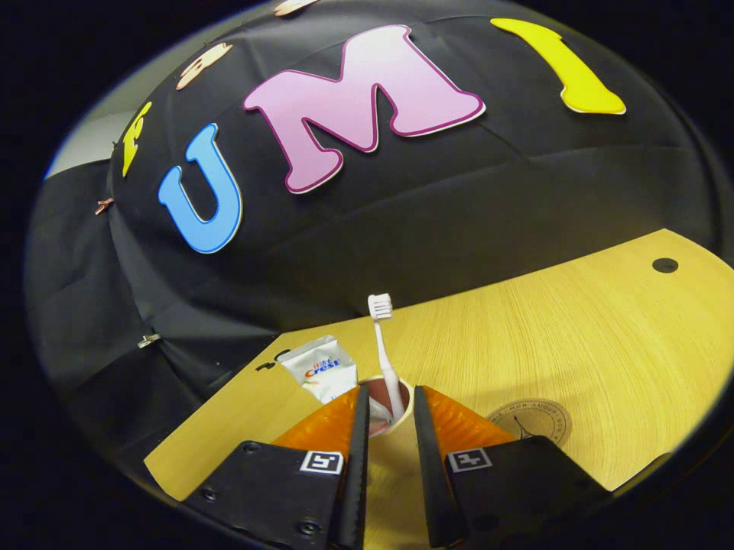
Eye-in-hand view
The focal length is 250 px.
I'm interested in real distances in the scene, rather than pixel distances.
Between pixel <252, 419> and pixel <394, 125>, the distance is 60.1cm.
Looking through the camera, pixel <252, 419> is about 32.9cm away.
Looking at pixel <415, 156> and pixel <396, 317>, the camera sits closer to pixel <415, 156>.
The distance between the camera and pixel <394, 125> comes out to 31.4cm.
